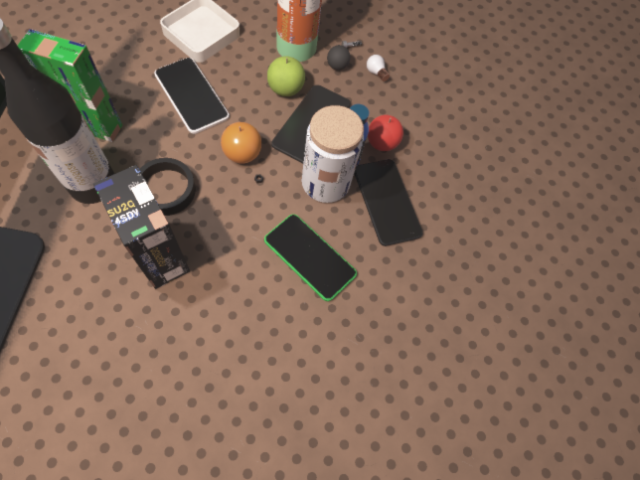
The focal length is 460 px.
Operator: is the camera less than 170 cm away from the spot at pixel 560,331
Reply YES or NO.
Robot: YES
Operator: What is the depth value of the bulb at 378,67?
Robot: Approx. 86.2 cm
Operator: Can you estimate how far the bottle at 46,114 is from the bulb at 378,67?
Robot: Approx. 56.1 cm
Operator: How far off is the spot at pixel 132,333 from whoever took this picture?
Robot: Approx. 64.2 cm
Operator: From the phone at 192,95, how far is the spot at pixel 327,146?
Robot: Approx. 32.6 cm
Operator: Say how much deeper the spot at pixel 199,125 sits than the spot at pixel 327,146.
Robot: Approx. 16.1 cm
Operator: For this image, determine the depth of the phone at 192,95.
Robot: Approx. 81.7 cm
